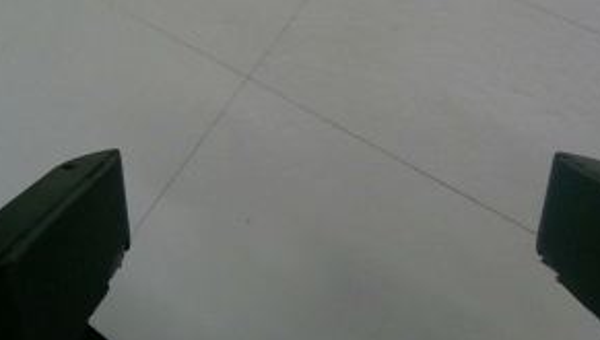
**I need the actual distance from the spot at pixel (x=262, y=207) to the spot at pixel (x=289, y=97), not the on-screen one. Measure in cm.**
Roughly 4.7 centimetres in a straight line.

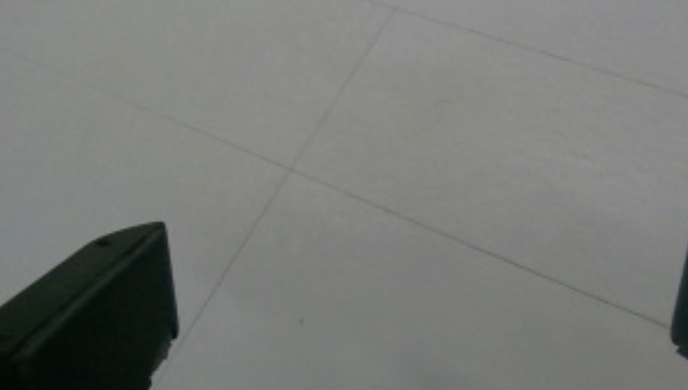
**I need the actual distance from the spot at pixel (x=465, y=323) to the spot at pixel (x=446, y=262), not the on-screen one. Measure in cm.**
Roughly 2.2 centimetres in a straight line.

